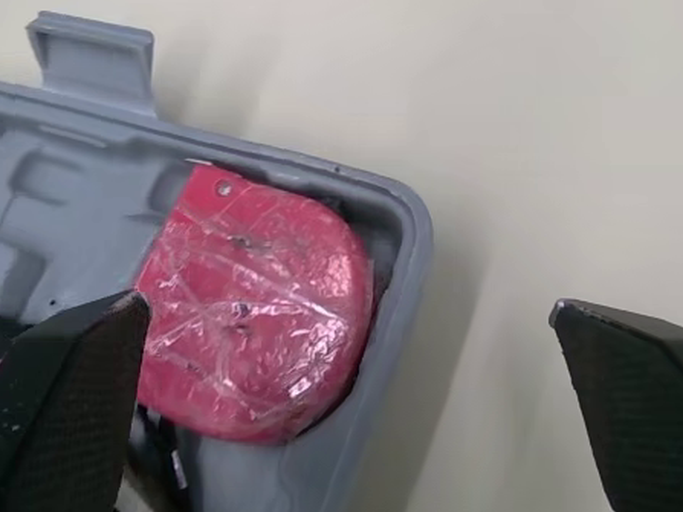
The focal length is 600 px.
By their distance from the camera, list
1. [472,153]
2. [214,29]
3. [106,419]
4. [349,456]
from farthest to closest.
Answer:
[214,29], [472,153], [349,456], [106,419]

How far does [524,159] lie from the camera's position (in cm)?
13.6

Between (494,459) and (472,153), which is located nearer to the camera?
(494,459)

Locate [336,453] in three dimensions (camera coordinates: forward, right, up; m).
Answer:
(0.114, -0.001, -0.038)

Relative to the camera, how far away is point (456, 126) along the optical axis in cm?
14.3

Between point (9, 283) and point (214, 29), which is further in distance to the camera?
point (214, 29)

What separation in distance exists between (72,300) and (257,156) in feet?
0.19

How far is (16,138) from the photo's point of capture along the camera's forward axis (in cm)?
16.4

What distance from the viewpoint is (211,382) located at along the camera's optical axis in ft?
0.39

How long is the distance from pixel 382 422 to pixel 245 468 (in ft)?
0.10

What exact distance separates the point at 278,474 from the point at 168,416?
2.5 cm

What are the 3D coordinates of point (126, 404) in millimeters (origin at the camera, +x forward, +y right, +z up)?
(87, -32, -22)

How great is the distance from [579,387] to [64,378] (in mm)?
76

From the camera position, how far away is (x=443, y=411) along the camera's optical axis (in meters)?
0.12

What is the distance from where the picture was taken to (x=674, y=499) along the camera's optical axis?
2.83 inches

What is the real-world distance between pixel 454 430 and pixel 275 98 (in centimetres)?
9.3

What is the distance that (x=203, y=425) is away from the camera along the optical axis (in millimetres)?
115

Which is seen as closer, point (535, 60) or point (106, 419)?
point (106, 419)

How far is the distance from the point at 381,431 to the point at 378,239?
0.04m

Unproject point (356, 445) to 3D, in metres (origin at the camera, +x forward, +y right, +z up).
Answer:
(0.114, 0.003, -0.036)

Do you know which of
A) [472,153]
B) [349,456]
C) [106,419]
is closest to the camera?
[106,419]

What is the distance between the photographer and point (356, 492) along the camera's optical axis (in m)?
0.12

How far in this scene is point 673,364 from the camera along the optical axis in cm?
7.2
